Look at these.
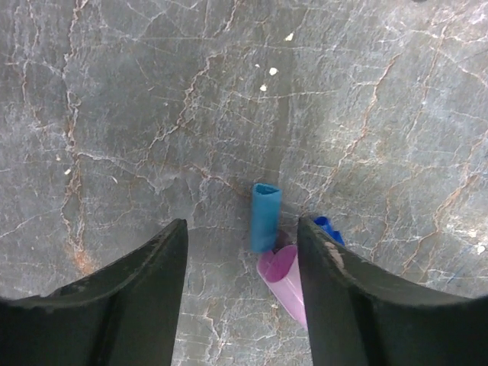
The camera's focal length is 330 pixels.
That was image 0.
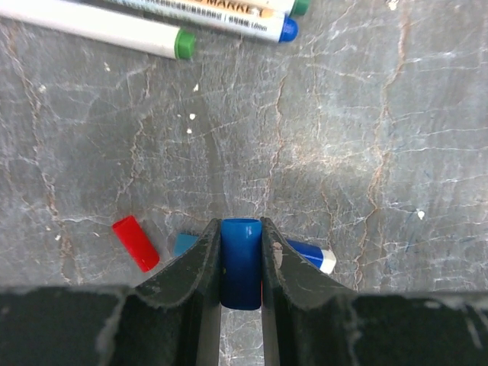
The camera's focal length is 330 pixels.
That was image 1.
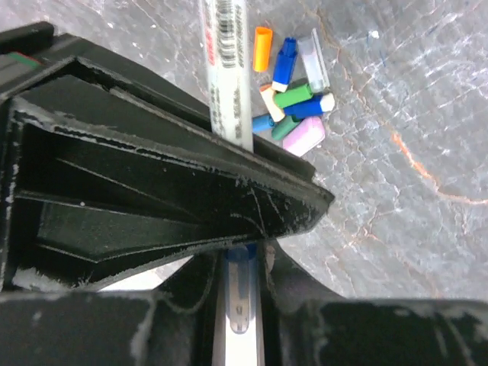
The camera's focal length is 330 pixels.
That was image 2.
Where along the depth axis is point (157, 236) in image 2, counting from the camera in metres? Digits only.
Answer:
0.108
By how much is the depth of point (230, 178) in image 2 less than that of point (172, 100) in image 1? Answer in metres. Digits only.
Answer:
0.061
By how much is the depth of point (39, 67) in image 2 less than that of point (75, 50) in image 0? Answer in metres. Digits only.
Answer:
0.041
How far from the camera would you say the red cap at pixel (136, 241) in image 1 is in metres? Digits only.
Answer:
0.175
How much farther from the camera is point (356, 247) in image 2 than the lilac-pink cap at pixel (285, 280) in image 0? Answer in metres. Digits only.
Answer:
0.238
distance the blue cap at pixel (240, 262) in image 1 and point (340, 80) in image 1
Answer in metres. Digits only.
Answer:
0.098
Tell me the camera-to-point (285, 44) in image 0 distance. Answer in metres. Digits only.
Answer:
0.125
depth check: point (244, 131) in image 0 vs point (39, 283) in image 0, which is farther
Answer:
point (39, 283) in image 0
